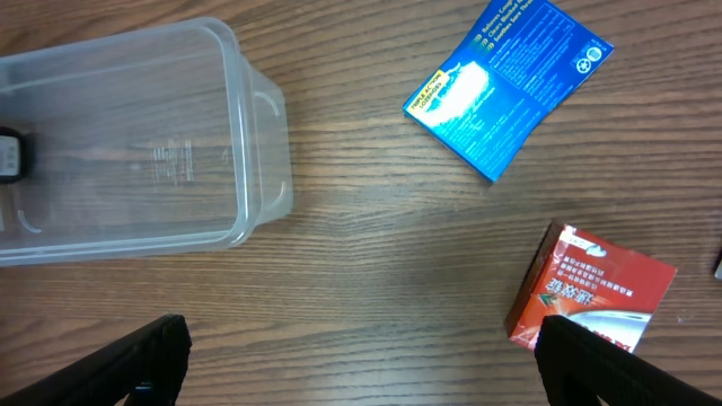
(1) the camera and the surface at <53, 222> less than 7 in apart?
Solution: no
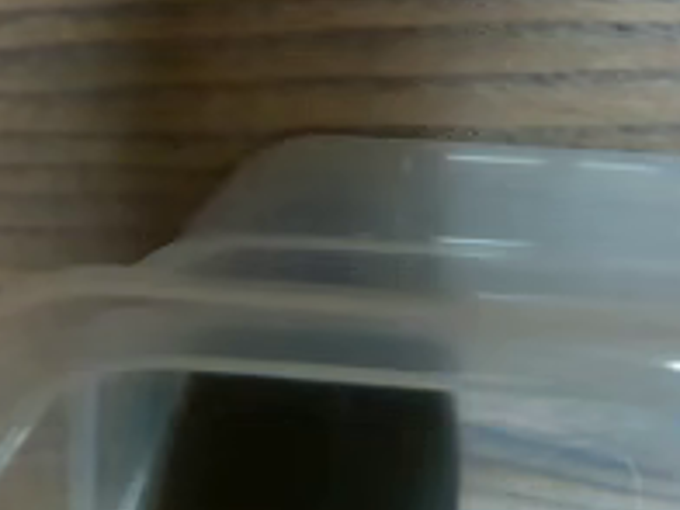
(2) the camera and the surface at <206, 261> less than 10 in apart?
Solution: yes
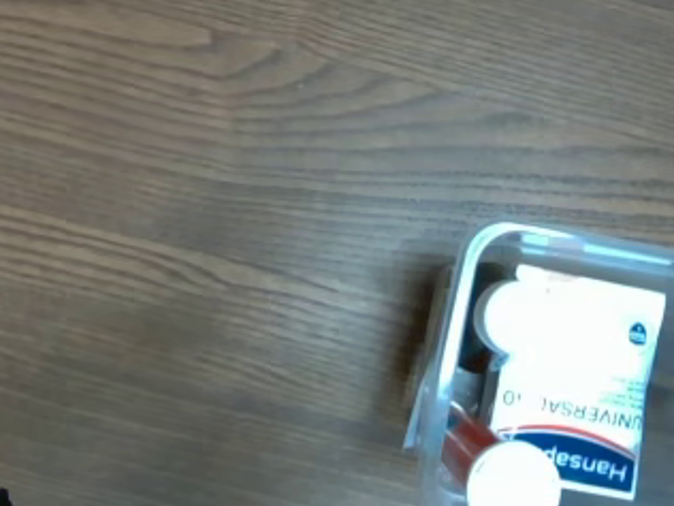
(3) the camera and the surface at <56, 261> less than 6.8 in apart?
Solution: no
